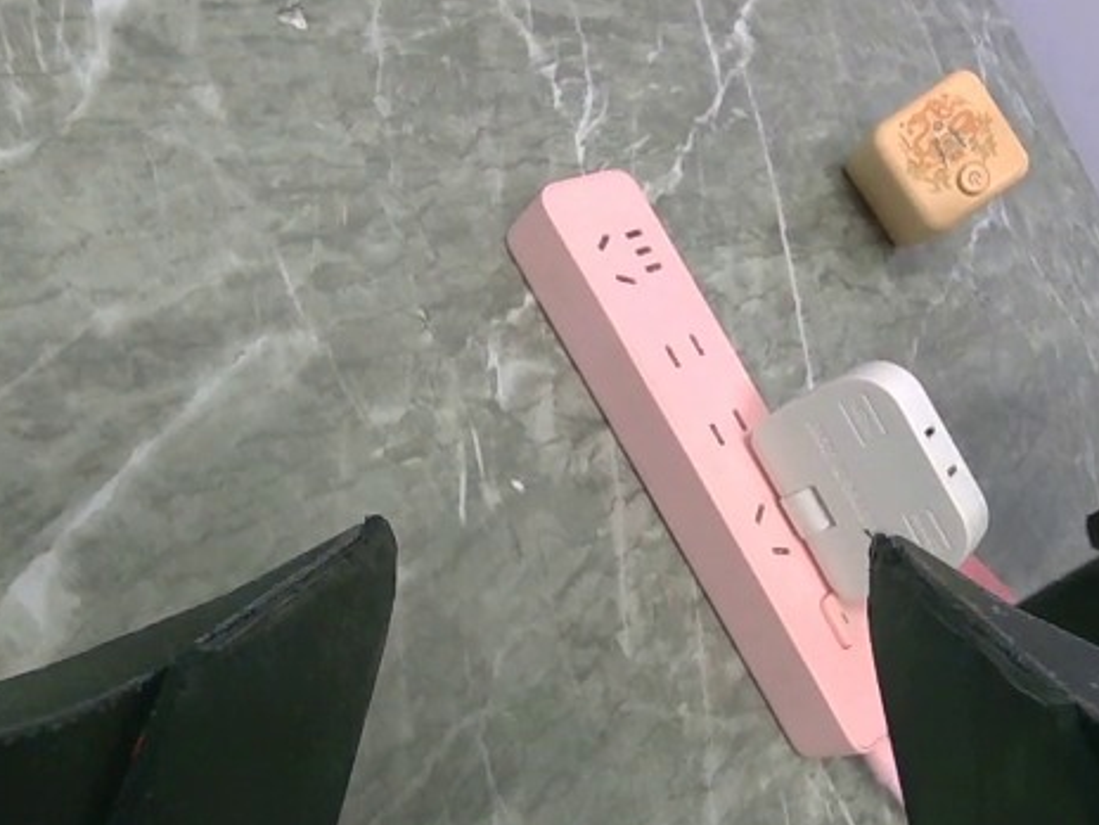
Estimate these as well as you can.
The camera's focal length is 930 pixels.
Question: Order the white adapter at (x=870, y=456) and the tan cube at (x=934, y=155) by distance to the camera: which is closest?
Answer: The white adapter.

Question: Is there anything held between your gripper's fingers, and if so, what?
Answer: No, nothing is held

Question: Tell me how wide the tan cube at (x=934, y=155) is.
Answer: Approx. 6.9 centimetres.

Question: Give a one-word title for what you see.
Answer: Electrical

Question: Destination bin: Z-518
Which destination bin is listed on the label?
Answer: The destination bin is Z-518.

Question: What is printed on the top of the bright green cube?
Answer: The cube is not green but a yellowish orange, and its top has a reddish decorative design and a round power symbol.

